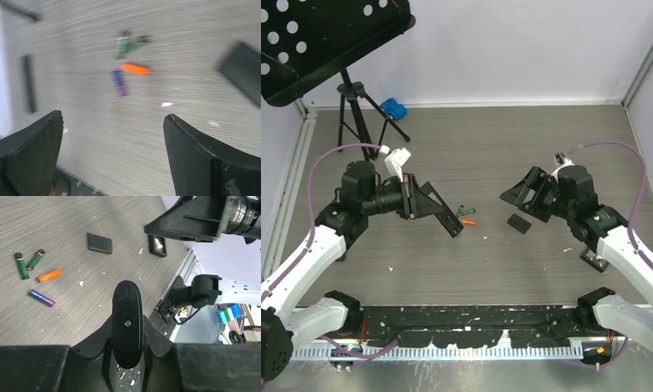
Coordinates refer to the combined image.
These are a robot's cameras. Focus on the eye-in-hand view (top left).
What advance is still needed to bring the fingertips level with the cover at (254, 72)? A rough figure will do. Spell it out.
Answer: eight centimetres
Work out how far left or right the cover at (254, 72) is from the claw. A rough figure will do. Spell it out.
Answer: right by fourteen centimetres
Can you see if the orange battery at (135, 69) is left of the fingertips?
Answer: nope
Along the approach axis, how far is the orange battery at (135, 69) ahead of the jaws? A rough figure will do. Spell it out.
Answer: fifteen centimetres
